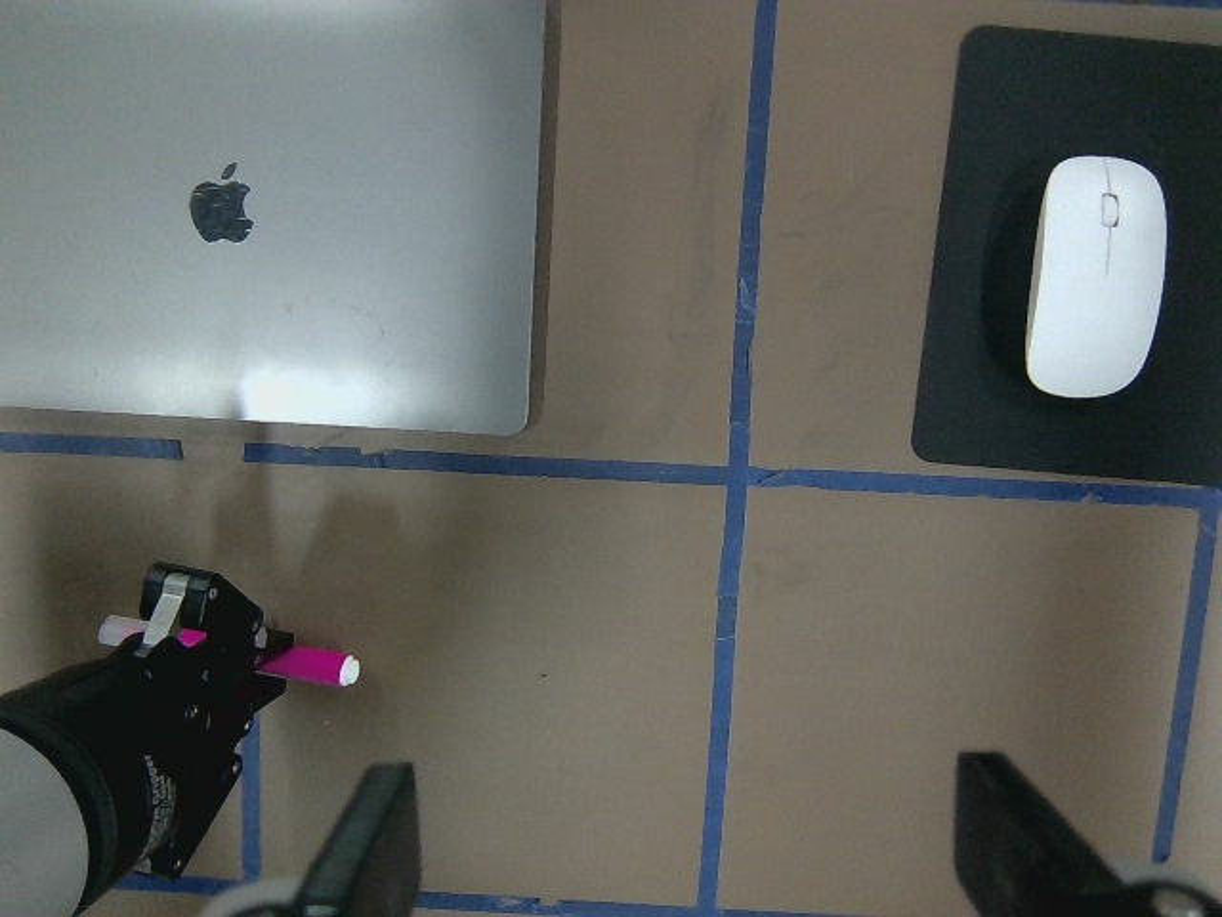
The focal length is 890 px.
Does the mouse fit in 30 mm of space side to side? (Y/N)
N
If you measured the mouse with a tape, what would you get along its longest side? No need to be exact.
111 mm
